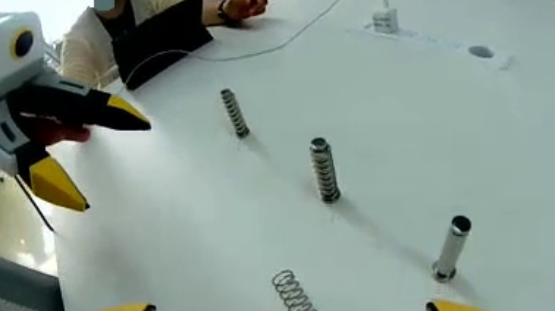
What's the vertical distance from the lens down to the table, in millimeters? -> 193 millimetres
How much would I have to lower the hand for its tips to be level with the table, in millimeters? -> 65 millimetres
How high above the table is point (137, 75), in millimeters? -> 19 millimetres
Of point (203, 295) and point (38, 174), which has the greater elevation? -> point (38, 174)
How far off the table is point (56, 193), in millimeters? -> 110 millimetres
